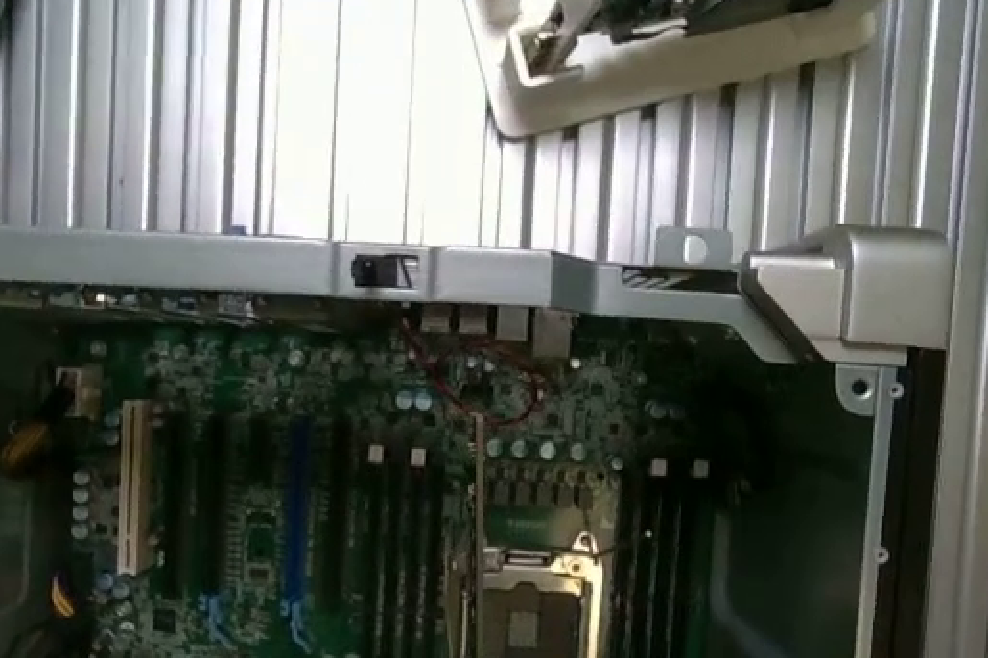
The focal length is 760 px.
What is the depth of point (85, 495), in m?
0.377
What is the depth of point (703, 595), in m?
0.380
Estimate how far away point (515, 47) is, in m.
0.347
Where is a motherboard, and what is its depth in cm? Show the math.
Pixel: (325, 509)
Edges: (76, 556), (698, 514)
Span in pixels = √((698 − 76)² + (556 − 514)²) = 623 px
True span ≈ 31.6 cm
Depth = focal length × true span / span in pixels = 760 × 31.6 / 623 = 38.5 cm
